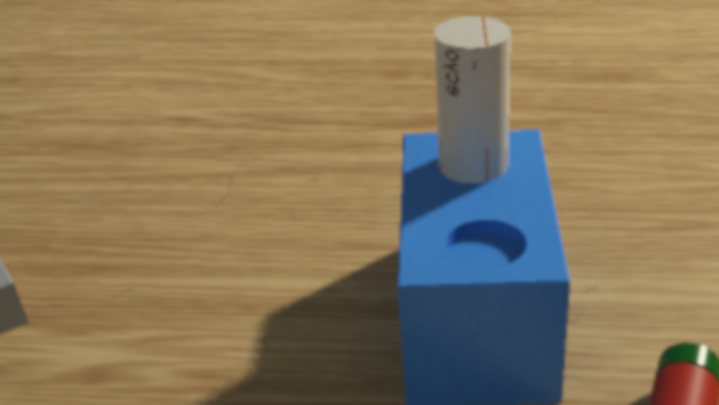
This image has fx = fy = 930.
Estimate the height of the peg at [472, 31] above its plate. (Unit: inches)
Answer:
1.6in
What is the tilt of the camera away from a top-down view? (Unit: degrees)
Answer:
56 degrees
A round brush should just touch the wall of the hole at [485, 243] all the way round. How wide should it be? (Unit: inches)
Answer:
0.8in
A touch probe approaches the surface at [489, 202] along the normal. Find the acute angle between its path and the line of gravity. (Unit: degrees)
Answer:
0 degrees
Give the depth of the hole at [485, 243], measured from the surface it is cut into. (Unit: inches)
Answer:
0.2in
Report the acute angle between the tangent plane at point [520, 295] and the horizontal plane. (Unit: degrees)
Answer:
89 degrees
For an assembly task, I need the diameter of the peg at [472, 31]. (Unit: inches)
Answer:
0.8in
